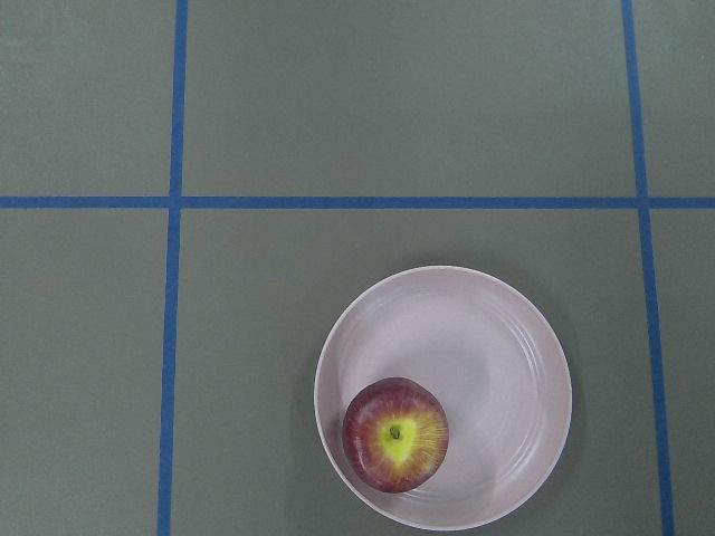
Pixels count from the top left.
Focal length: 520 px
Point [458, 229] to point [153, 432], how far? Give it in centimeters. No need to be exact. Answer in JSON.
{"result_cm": 30}

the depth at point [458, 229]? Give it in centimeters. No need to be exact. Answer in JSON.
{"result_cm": 44}

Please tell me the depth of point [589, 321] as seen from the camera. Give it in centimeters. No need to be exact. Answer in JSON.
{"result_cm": 44}

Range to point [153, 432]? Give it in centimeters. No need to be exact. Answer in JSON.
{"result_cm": 41}

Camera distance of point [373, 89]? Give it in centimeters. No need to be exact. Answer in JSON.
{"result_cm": 46}

